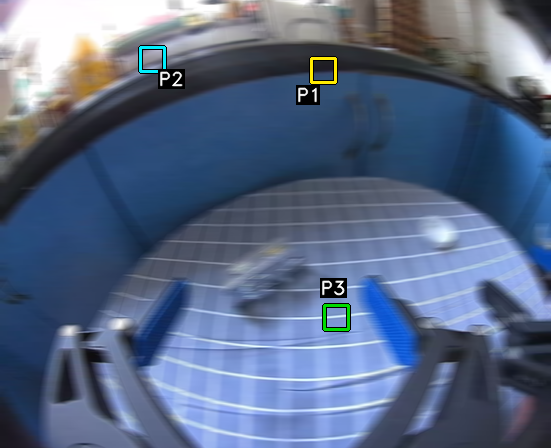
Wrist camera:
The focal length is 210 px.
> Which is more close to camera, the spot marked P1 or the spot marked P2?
the spot marked P1
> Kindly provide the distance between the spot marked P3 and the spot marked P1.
26.8 cm
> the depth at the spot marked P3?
14.7 cm
